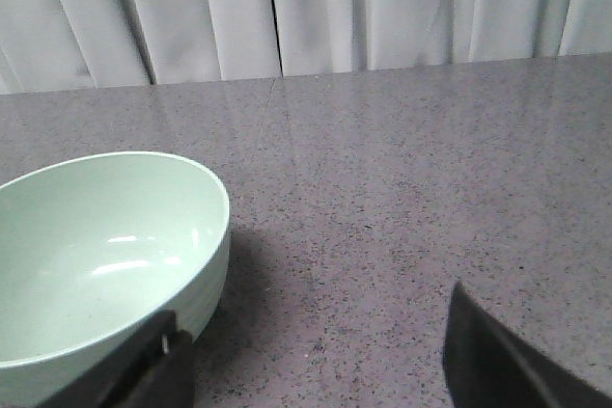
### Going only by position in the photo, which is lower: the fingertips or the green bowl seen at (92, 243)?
the fingertips

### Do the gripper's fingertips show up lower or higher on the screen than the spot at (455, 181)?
lower

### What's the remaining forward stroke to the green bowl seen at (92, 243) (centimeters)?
27.3

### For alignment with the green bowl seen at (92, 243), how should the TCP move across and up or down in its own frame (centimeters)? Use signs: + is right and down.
(-17.4, 10.3)

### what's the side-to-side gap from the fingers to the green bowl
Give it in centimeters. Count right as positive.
-17.4

